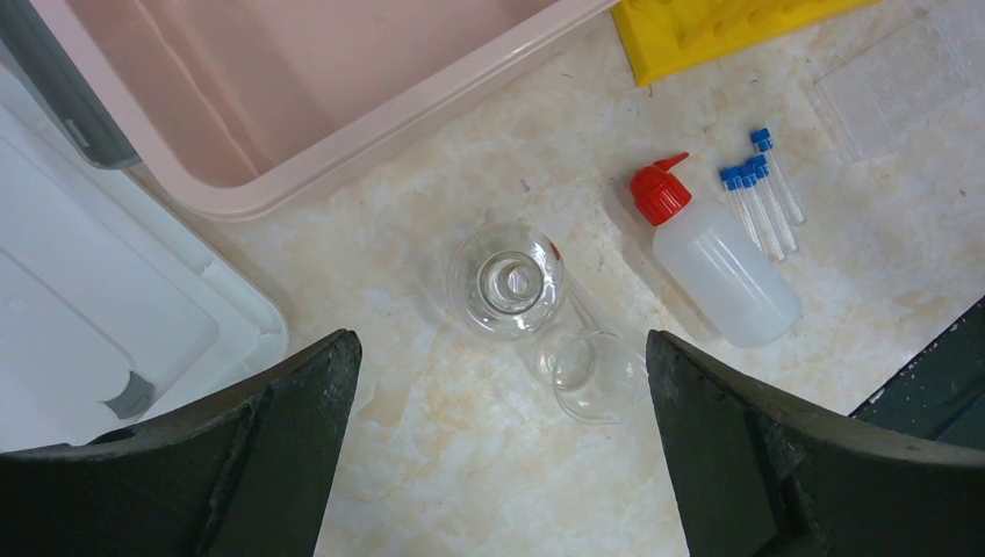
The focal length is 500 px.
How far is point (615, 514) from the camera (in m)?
0.382
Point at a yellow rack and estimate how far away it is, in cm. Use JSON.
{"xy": [678, 34], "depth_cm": 37.7}
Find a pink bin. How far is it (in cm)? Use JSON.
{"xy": [265, 93], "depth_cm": 34.3}
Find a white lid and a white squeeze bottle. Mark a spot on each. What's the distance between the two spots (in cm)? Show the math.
White lid: pixel (124, 301), depth ≈ 32.8 cm
White squeeze bottle: pixel (730, 279), depth ≈ 34.5 cm
Offset in the image plane ≈ 40.7 cm
Depth offset = 34.5 - 32.8 = 1.7 cm
Straight-line distance = √(offset in the image plane² + depth offset²) = √(40.7² + 1.7²) = 40.7 cm
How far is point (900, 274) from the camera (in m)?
0.421
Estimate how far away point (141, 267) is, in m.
0.329
